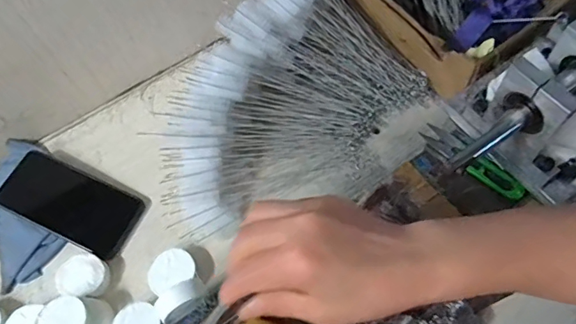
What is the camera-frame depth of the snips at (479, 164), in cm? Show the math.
Edge pixels: (419, 133), (526, 194)
Physical size parallel to the image plane ≈ 12.7 cm
Size in the image = √((526 − 419)² + (194 − 133)²) = 123 px
Focal length ≈ 470 px
Depth = focal length × physical size ÷ size in the image = 470 × 12.7 ÷ 123 = 48.5 cm
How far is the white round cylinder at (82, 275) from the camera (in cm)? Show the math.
Edge pixels: (55, 275), (110, 275)
Physical size parallel to the image plane ≈ 5.9 cm
Size in the image = 110 − 55 = 55 px
Depth = focal length × physical size ÷ size in the image = 470 × 5.9 ÷ 55 = 50.4 cm
